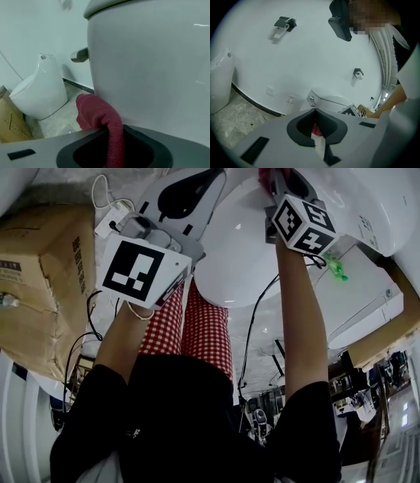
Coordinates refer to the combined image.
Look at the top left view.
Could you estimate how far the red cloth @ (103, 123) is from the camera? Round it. 0.10 meters
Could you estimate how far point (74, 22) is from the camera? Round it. 0.56 meters
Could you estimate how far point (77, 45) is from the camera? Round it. 0.69 meters
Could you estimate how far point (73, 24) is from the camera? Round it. 0.57 meters
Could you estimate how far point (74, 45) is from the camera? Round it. 0.72 meters
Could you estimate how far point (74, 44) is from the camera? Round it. 0.71 meters
